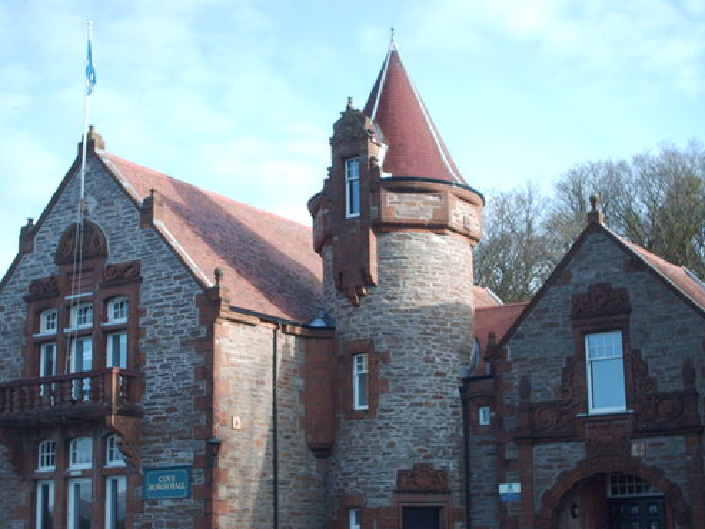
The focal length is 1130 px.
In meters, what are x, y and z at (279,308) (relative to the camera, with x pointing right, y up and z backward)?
(-1.84, -1.10, -28.37)

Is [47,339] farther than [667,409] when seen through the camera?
Yes

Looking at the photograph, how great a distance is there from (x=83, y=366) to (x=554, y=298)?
11802 mm

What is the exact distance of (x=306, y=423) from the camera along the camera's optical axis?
1098 inches

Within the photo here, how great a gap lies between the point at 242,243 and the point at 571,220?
22271mm

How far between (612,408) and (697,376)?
6.82 feet

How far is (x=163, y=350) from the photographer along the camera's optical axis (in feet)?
86.8

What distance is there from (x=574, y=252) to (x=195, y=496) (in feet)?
34.2

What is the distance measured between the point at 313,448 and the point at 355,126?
819 cm

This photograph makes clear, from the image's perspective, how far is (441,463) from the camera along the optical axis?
89.3ft

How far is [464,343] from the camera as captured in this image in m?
28.6

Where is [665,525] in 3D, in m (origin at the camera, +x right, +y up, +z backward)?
(7.21, -6.01, -25.90)

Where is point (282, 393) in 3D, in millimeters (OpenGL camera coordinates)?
(-1710, -3158, -27439)

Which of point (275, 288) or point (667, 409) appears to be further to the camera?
point (275, 288)

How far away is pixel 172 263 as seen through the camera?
88.3 ft

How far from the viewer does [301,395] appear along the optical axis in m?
28.0

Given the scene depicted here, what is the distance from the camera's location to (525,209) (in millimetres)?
51863

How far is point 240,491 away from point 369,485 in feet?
10.8

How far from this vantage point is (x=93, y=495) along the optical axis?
26674 millimetres

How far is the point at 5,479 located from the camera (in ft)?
94.3

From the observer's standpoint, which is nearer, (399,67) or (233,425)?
(233,425)
